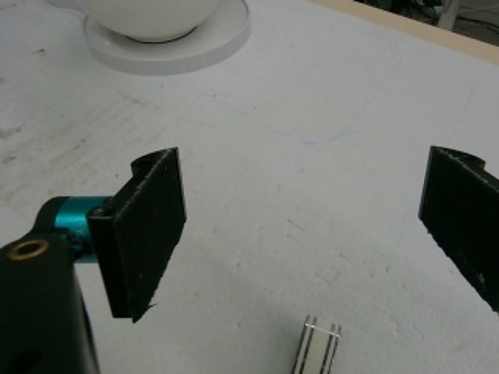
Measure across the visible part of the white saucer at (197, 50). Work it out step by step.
Real size: about 15.1 cm
Edge pixels: (90, 51), (248, 30)
Size in pixels = sqrt((248 - 90)^2 + (51 - 30)^2) = 159 px
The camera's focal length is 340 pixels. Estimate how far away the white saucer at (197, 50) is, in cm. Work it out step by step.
Depth = focal length * real size / size in pixels = 340 * 15.1 / 159 = 32.3 cm
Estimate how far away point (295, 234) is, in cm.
21.2
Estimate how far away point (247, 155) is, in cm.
25.1
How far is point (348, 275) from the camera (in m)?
0.20
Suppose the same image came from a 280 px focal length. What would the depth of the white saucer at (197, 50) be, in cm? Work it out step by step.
Depth = focal length * real size / size in pixels = 280 * 15.1 / 159 = 26.6 cm
